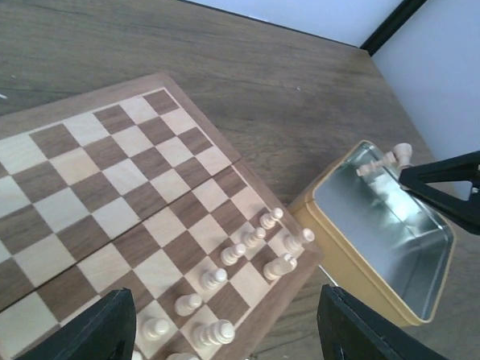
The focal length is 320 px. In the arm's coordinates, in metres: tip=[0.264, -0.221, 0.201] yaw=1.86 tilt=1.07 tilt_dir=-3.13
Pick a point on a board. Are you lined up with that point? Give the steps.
Board: pixel (117, 192)
Going straight down, the gripper lands at: (125, 357)
Offset right in the image ≈ -0.028 m
Offset up in the image ≈ 0.128 m
Image right, in the arm's axes = (cos(yaw), sin(yaw)) = (cos(1.86), sin(1.86)) = (-0.285, 0.958)
Image up, in the arm's axes = (-sin(yaw), cos(yaw)) = (-0.958, -0.285)
Move = offset right · image right + offset up · image up = -0.028 · (-0.285, 0.958) + 0.128 · (-0.958, -0.285) = (-0.115, -0.063) m
Target = tip + move = (0.264, -0.221) + (-0.115, -0.063) = (0.149, -0.284) m
Distance to move = √((-0.115)² + (-0.063)²) = 0.131 m
Lined up (within 0.02 m)? 0.131 ≥ 0.02, so no
